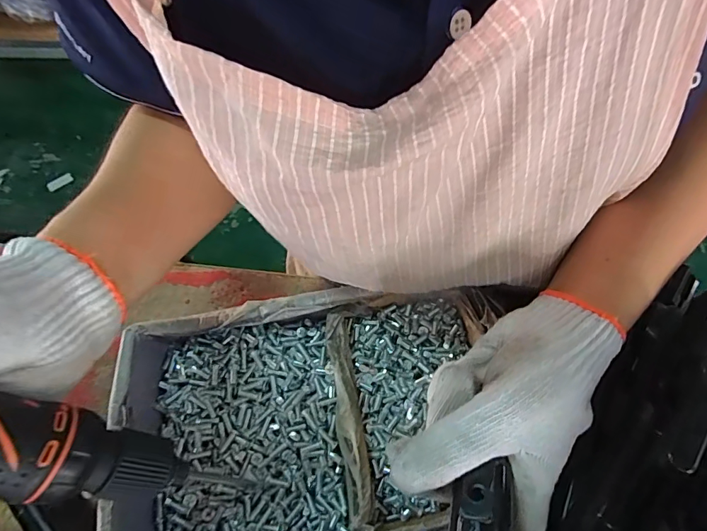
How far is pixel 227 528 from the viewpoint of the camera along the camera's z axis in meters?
0.272

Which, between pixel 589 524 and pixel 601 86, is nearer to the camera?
pixel 601 86

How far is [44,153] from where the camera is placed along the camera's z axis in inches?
65.48

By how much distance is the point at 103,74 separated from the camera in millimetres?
302

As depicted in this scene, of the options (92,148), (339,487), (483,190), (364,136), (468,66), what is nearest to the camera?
(468,66)

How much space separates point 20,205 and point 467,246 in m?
1.761

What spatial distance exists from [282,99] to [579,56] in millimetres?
118

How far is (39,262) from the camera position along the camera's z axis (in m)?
0.208

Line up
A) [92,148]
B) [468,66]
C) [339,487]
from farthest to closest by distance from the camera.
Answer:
[92,148]
[339,487]
[468,66]

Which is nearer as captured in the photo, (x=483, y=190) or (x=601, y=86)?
(x=601, y=86)

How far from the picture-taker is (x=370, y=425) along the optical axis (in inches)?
11.24

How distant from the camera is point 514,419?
7.43 inches

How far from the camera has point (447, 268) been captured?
9.86 inches

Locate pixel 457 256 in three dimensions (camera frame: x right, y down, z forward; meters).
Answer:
(0.061, -0.005, 0.241)

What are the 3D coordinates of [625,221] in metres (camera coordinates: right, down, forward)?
(0.164, -0.026, 0.240)

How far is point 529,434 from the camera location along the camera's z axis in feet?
0.624

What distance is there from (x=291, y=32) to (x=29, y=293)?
0.152 metres

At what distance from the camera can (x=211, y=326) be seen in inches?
12.61

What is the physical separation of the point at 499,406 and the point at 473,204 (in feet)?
0.333

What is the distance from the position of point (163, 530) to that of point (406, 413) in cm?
17.3

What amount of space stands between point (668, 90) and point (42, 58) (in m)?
2.260

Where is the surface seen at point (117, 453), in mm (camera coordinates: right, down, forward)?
(-107, 87, 204)

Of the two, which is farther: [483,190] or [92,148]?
[92,148]
